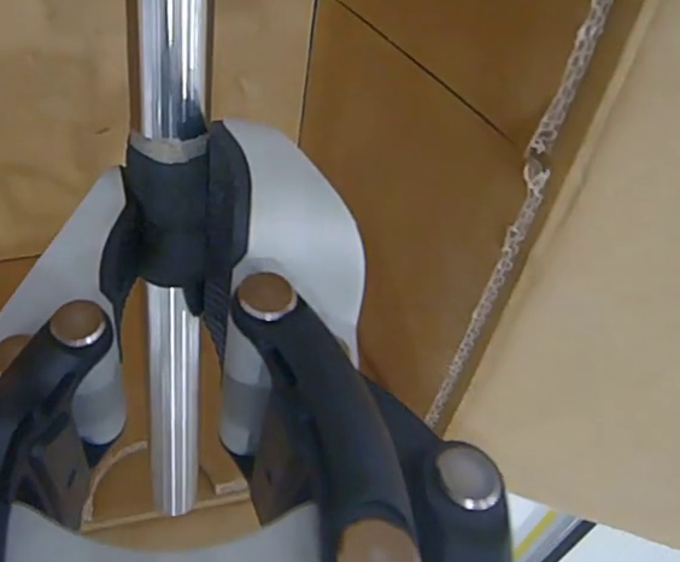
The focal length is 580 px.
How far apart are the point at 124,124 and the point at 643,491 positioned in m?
0.272

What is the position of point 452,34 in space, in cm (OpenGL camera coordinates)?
(4.2, 8.6, -21.1)

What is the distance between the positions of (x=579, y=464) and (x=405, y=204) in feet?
0.391

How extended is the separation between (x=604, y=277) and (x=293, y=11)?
0.587 feet

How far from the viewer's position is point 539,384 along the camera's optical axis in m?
0.250

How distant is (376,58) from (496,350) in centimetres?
12.6

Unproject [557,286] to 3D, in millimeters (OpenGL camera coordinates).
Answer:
(70, -2, -218)

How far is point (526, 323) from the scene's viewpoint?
23.3cm

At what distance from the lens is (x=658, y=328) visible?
0.723 feet

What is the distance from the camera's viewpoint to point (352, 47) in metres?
0.269

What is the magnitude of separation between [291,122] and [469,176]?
0.133 meters

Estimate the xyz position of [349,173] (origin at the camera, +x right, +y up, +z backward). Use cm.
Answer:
(0.3, 5.1, -30.4)

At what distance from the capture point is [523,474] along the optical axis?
28.5cm

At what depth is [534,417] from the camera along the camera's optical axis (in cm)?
26.2

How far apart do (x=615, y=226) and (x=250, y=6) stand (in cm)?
18.0

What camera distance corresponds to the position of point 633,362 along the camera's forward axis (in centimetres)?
23.2

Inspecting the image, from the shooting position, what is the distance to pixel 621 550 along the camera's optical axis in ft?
10.342

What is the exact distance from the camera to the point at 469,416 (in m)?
0.271
